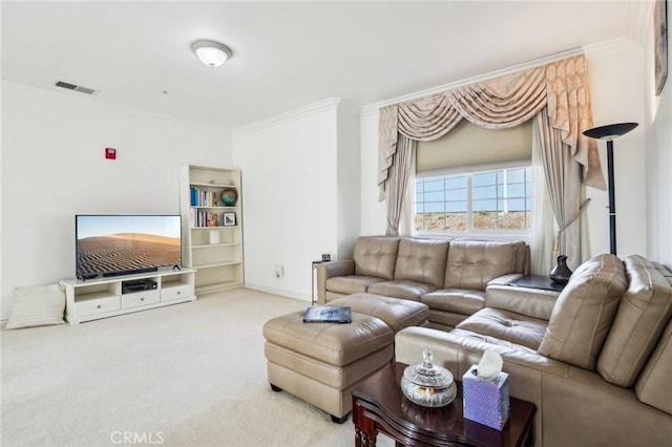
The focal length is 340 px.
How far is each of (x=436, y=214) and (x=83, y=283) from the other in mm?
4051

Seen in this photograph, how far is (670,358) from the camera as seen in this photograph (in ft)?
3.30

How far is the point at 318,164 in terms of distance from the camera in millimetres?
4465

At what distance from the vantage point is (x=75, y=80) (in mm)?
3580

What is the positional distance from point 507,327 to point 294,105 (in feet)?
12.0

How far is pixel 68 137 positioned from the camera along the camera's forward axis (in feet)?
13.3

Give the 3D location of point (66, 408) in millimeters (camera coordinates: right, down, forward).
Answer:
(-1605, 1104, 2021)

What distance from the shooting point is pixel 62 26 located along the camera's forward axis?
102 inches

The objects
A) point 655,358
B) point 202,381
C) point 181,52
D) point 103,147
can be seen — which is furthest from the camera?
point 103,147

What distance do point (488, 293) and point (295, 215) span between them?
2900 millimetres

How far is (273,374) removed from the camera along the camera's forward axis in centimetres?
216

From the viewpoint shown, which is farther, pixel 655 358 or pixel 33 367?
pixel 33 367

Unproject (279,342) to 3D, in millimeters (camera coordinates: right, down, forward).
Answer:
(-347, 736, 2096)

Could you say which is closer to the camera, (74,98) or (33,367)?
(33,367)

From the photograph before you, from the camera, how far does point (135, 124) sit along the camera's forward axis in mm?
4570

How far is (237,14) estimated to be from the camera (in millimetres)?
2441

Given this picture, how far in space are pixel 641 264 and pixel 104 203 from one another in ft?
16.9

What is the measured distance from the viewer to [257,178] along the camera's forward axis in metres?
5.25

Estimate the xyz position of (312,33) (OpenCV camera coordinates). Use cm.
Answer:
(-19, -151, 269)

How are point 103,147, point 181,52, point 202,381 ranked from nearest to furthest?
point 202,381 → point 181,52 → point 103,147

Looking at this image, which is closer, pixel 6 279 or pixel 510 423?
pixel 510 423

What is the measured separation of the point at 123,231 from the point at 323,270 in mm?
2532

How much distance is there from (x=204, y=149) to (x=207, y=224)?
3.93ft
